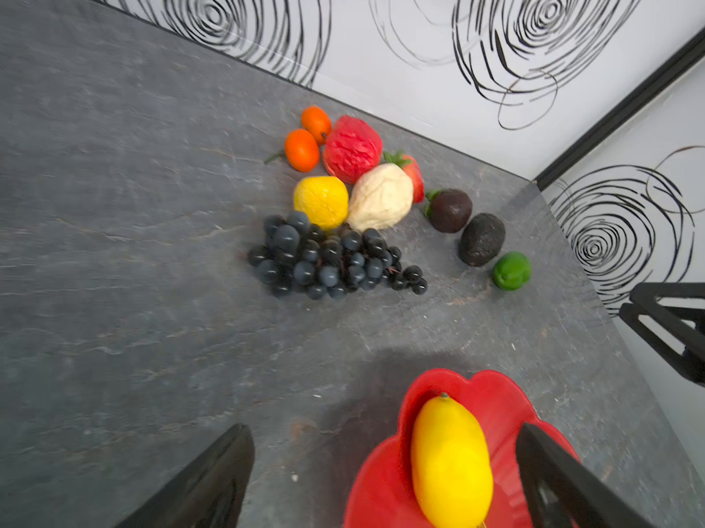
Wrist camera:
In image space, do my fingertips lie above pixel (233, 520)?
yes
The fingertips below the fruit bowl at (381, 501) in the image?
no
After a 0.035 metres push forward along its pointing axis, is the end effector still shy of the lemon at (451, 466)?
yes
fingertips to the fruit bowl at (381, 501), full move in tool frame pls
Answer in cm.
0.3 centimetres to the left, then 14.8 centimetres down, then 5.6 centimetres forward
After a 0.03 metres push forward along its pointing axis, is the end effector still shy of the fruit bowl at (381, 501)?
yes
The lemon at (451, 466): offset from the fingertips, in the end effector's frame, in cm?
4.6 centimetres to the right, then 12.5 centimetres down, then 6.4 centimetres forward
